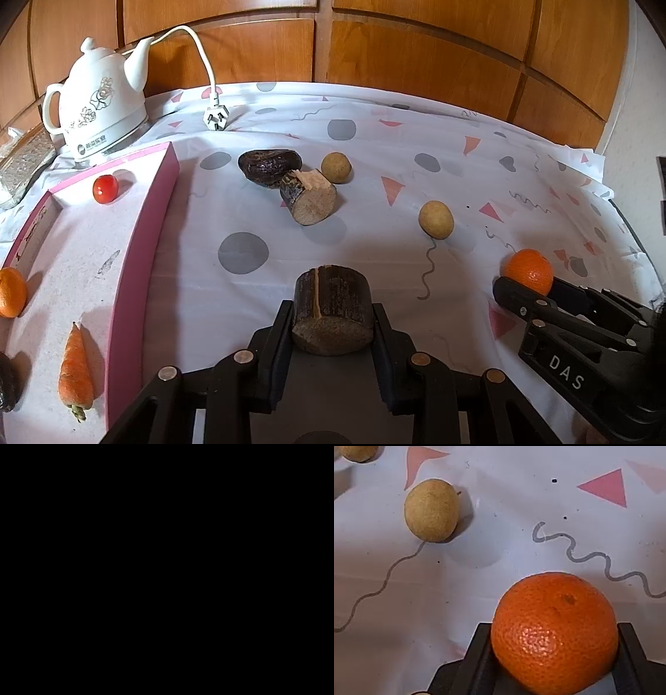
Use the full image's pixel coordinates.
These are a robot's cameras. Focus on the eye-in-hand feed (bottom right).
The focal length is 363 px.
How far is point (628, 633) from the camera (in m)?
0.108
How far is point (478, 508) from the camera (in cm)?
16.8
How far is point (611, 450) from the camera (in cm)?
19.6
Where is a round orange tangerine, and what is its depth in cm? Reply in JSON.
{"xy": [554, 633], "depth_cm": 9.7}
